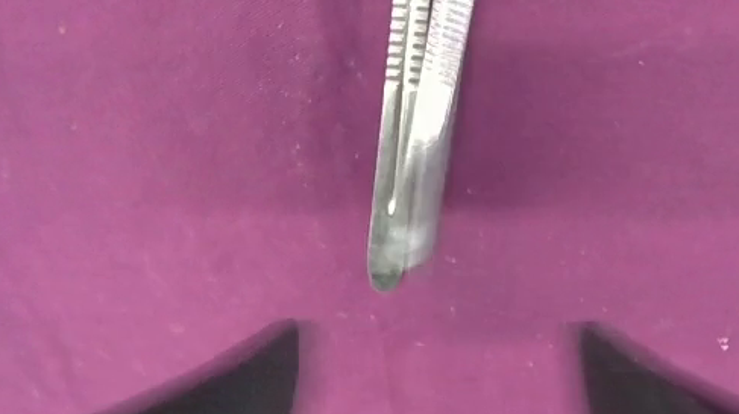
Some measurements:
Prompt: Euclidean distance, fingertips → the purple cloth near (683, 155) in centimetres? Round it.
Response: 9

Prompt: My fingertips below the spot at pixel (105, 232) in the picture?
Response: yes

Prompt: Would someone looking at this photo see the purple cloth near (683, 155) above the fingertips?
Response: yes

